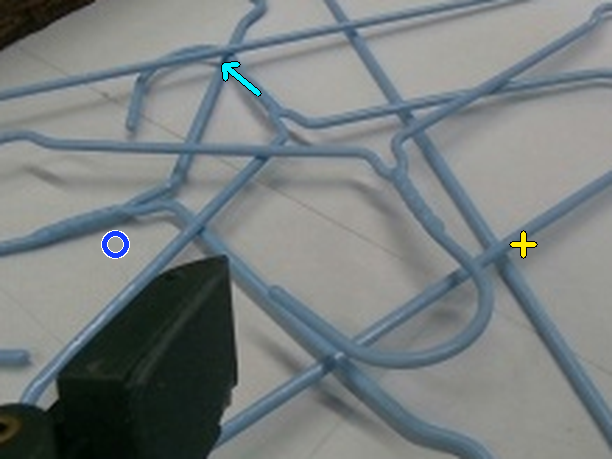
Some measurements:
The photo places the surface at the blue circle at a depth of 23.5 centimeters.
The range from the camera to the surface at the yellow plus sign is 20.2 centimeters.
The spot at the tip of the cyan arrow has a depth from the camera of 30.7 centimeters.
